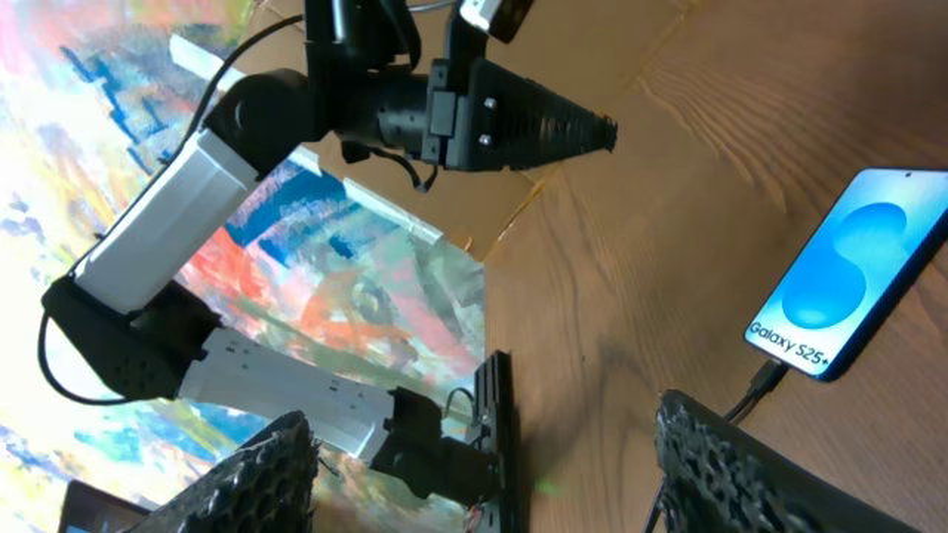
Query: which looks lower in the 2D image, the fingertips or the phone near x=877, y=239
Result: The fingertips
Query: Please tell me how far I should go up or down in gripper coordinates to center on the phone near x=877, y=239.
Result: 0.045 m down
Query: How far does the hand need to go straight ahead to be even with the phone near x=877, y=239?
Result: 0.226 m
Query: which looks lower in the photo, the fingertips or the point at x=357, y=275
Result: The fingertips
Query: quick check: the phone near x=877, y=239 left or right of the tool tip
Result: Right
